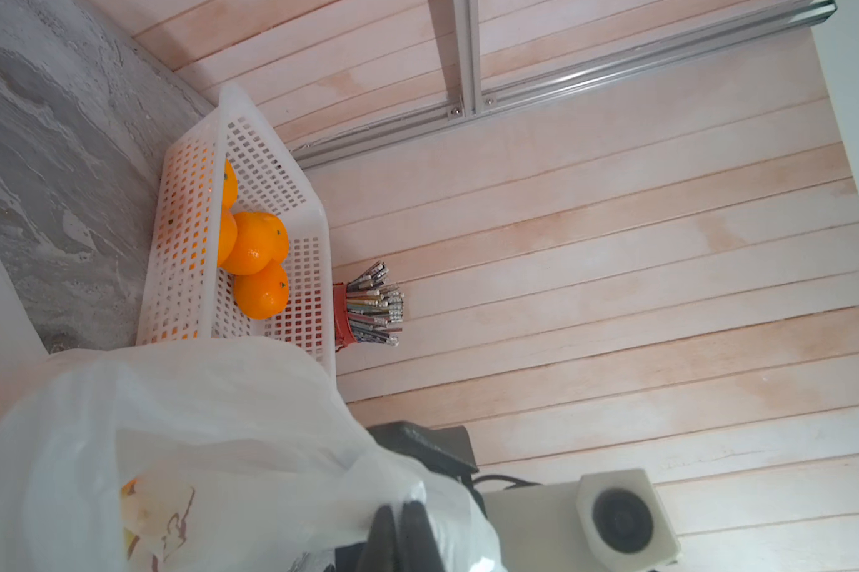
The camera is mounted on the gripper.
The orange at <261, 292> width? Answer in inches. 2.6 in.
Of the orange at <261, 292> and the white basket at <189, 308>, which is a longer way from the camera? The orange.
